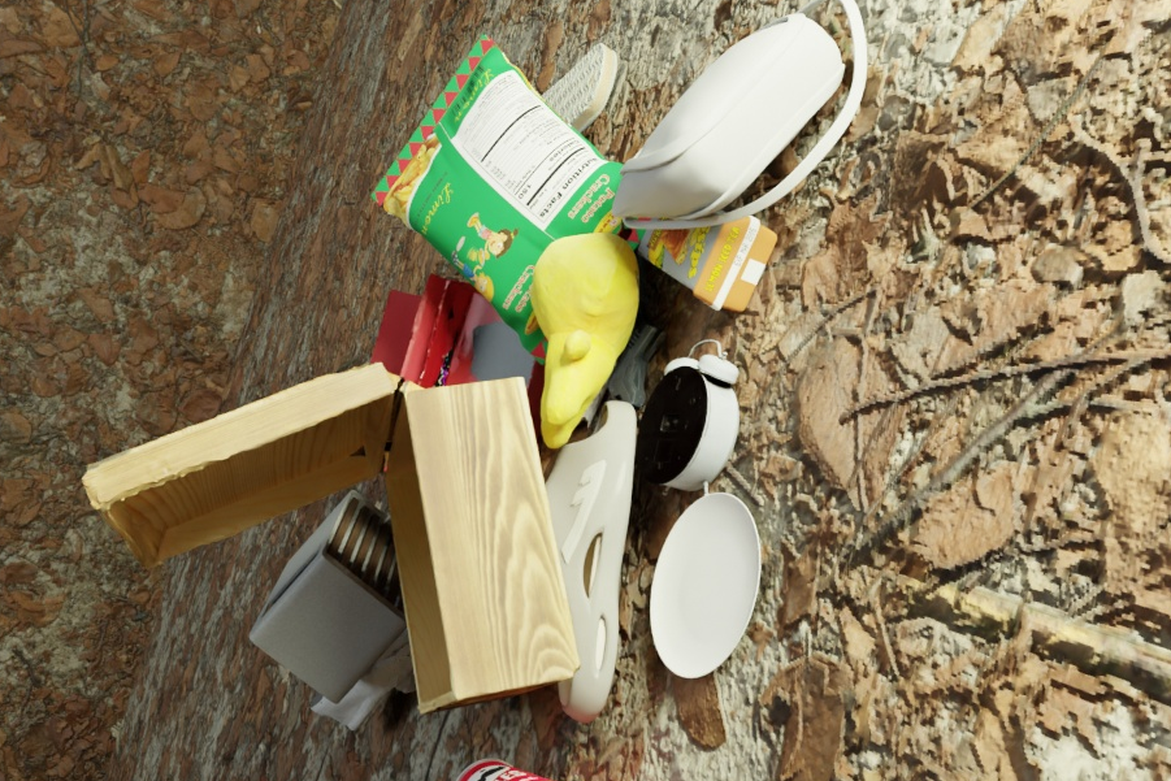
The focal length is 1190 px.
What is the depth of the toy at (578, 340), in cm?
101.3
